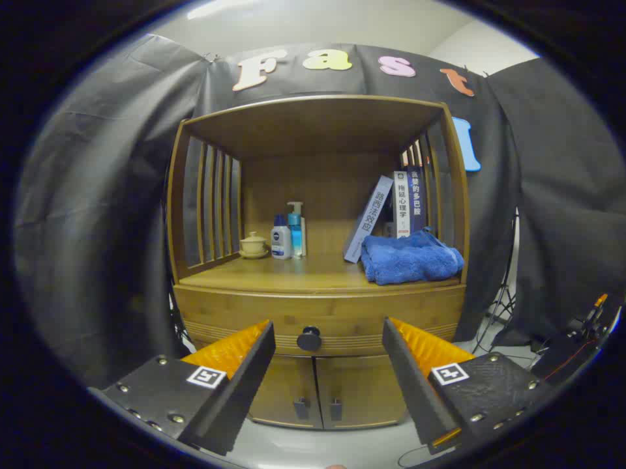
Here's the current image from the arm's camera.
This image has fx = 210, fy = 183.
| closer to viewer the spot at (316, 327) vs the spot at (156, 201) | the spot at (316, 327) |
| excess range of the spot at (489, 279) relative to the small cup seen at (253, 245) | 16.7 centimeters |
| brown bamboo cabinet pixel | (456, 196) |
| fluffy blue towel (x, y) | (410, 258) |
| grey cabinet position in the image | not in this picture |
| flat wooden countertop pixel | (300, 277) |
